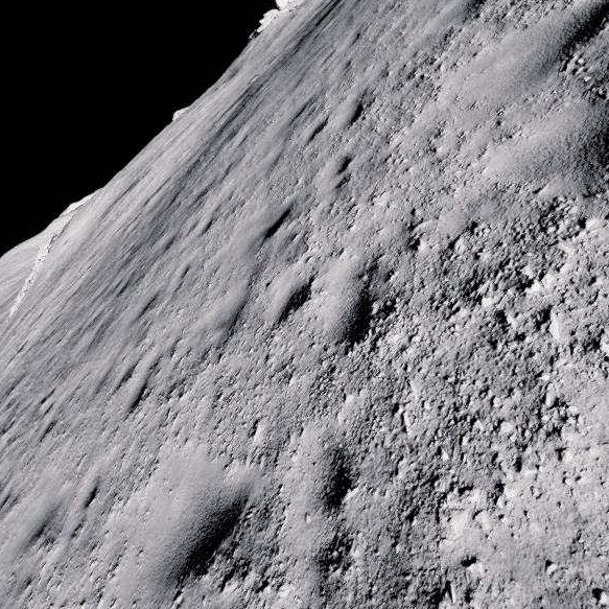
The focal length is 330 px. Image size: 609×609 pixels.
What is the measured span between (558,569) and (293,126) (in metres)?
8.18

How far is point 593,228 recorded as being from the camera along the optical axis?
2.19 metres

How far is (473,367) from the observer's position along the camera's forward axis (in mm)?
2247

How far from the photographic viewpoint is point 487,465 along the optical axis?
6.32 ft

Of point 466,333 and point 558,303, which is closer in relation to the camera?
point 558,303

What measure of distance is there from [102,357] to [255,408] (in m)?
6.02

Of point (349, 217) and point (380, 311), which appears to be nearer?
point (380, 311)

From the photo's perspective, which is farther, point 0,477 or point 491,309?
point 0,477

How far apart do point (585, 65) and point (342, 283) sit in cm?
290

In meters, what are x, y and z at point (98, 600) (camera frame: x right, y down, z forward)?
(-2.10, 3.01, 3.50)

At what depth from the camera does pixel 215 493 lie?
3200mm

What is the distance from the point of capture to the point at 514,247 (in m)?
2.48

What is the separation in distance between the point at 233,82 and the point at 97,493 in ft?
121

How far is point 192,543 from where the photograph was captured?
3.07 metres

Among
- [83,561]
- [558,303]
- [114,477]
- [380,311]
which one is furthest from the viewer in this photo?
[114,477]

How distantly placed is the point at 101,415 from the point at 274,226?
14.9 feet

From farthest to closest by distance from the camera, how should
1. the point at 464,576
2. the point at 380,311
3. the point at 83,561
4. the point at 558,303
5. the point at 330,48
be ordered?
the point at 330,48, the point at 83,561, the point at 380,311, the point at 558,303, the point at 464,576

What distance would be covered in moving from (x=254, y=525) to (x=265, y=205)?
4.99 m

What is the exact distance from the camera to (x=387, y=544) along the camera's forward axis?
2.06 meters

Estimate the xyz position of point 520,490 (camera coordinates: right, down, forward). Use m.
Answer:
(1.13, 0.97, 1.78)

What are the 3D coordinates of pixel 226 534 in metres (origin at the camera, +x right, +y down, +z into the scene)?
(-0.66, 1.93, 2.88)

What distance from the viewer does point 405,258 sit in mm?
3140

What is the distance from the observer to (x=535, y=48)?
11.3 ft
